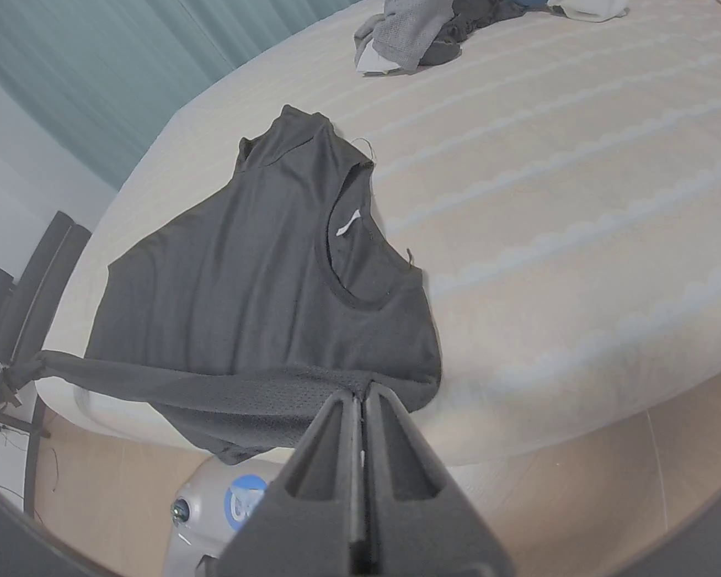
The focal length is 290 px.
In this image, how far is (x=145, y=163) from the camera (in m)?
0.920

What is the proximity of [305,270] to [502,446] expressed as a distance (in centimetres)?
21.4

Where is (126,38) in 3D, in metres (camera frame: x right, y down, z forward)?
(-1.439, -1.439, 0.991)

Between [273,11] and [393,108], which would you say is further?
[273,11]

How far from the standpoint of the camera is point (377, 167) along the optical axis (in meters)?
0.302

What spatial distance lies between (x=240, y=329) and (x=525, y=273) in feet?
0.837

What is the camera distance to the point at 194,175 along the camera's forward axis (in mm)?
553

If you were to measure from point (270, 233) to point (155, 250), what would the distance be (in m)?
0.301

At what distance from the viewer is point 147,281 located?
1.356ft

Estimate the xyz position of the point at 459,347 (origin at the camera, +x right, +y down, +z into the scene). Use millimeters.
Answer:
(66, 40, 187)

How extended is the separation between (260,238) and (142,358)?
0.775 ft

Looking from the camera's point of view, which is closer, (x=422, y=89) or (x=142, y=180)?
(x=422, y=89)

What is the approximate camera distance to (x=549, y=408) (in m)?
0.156

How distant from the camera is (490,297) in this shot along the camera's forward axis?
191 millimetres

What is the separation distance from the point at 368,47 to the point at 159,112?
6.414 feet

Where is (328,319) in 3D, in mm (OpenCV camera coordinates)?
(-26, 26, 236)

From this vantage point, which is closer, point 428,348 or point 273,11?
point 428,348

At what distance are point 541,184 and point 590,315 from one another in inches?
4.59

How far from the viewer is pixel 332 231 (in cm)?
28.0

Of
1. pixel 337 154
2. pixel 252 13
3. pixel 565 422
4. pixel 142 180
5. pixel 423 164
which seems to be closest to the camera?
pixel 565 422

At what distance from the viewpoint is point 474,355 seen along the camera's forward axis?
181 millimetres

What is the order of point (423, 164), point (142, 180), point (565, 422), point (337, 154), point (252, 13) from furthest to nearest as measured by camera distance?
1. point (252, 13)
2. point (142, 180)
3. point (337, 154)
4. point (423, 164)
5. point (565, 422)

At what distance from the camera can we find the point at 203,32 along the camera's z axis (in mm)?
1073
